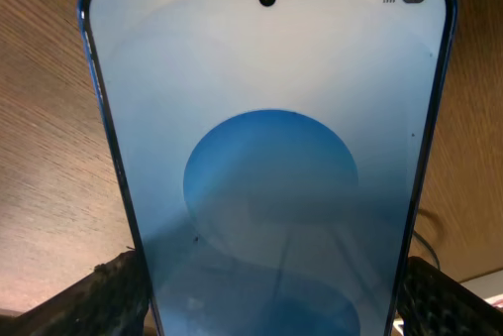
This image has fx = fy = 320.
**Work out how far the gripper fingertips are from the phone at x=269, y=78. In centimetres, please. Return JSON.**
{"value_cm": 5.7}

